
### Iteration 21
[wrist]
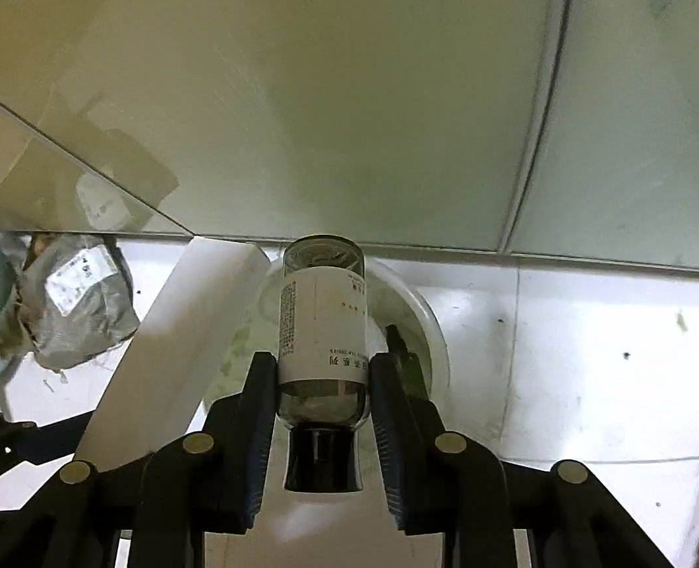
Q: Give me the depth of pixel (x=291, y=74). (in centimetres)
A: 14.8 cm.

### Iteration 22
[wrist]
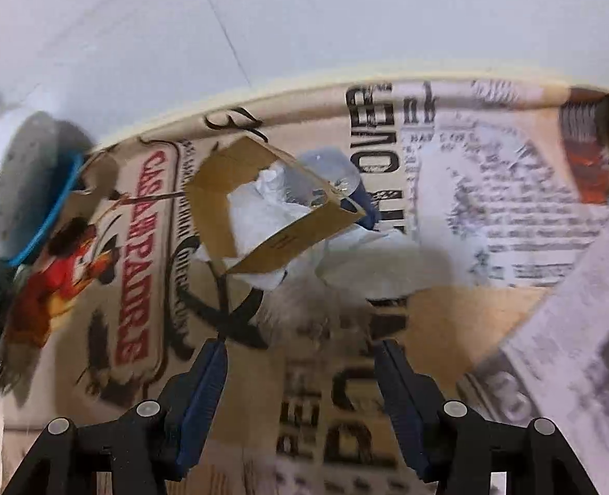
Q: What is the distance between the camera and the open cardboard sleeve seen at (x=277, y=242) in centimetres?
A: 15.4 cm.
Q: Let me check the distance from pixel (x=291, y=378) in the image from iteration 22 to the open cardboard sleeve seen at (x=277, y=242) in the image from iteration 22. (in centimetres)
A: 8.0 cm.
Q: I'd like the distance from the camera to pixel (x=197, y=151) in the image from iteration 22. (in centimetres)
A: 31.8 cm.
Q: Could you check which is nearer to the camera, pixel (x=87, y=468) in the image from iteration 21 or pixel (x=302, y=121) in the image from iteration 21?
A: Pixel (x=87, y=468) in the image from iteration 21.
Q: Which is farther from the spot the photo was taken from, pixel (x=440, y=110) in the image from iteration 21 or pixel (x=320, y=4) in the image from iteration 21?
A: Pixel (x=440, y=110) in the image from iteration 21.
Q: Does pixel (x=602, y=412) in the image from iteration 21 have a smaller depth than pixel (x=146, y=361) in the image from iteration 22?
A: No.
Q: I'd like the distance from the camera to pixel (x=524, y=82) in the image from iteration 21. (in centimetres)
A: 13.1 cm.
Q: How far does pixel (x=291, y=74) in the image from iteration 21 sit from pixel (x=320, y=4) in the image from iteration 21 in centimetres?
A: 4.2 cm.
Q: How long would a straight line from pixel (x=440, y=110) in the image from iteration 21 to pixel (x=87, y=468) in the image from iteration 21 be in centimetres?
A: 17.3 cm.
